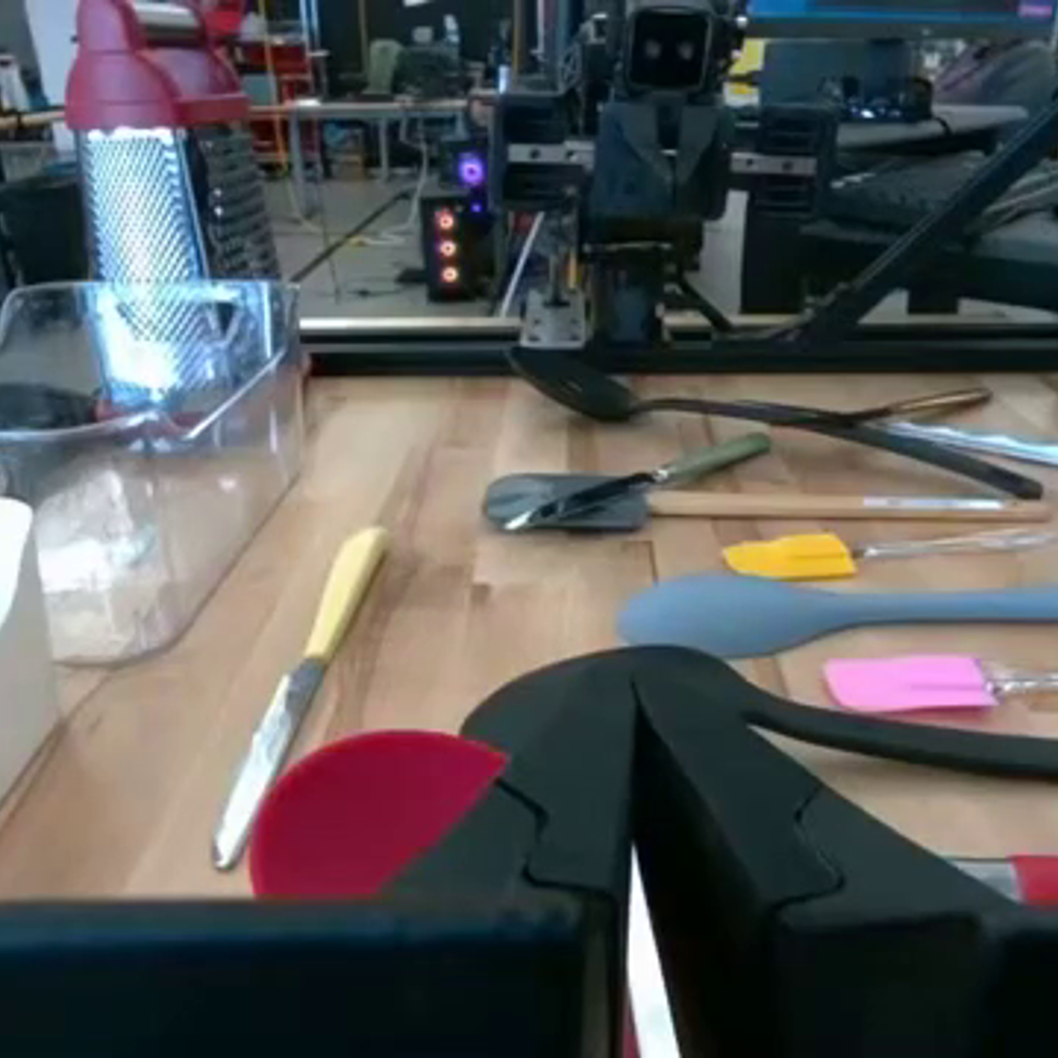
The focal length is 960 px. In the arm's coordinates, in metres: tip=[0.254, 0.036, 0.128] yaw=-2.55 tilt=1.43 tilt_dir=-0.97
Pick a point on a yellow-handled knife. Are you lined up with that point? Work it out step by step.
Yellow-handled knife: at (362, 553)
Spot straight below the gripper: below the picture
Offset right in the picture ~ -0.079 m
Offset up in the picture ~ 0.219 m
Picture right, in the arm's axes = (cos(yaw), sin(yaw)) = (cos(-2.55), sin(-2.55)) = (-0.830, -0.558)
Picture up, in the arm's axes = (-sin(yaw), cos(yaw)) = (0.558, -0.830)
Move = offset right * picture right + offset up * picture up = -0.079 * (-0.830, -0.558) + 0.219 * (0.558, -0.830) = (0.188, -0.138) m
Target = tip + move = (0.254, 0.036) + (0.188, -0.138) = (0.442, -0.102) m
Length of the move = sqrt(0.188**2 + (-0.138)**2) = 0.233 m
Lined up (within 0.02 m)? 0.233 >= 0.02, so no
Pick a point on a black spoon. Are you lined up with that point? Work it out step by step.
Black spoon: at (565, 380)
Spot straight below the gripper: below the picture
Offset right in the picture ~ -0.002 m
Offset up in the picture ~ 0.371 m
Picture right, in the arm's axes = (cos(yaw), sin(yaw)) = (cos(-2.55), sin(-2.55)) = (-0.830, -0.558)
Picture up, in the arm's axes = (-sin(yaw), cos(yaw)) = (0.558, -0.830)
Move = offset right * picture right + offset up * picture up = -0.002 * (-0.830, -0.558) + 0.371 * (0.558, -0.830) = (0.209, -0.307) m
Target = tip + move = (0.254, 0.036) + (0.209, -0.307) = (0.463, -0.271) m
Length of the move = sqrt(0.209**2 + (-0.307)**2) = 0.371 m
Lined up (within 0.02 m)? 0.371 >= 0.02, so no
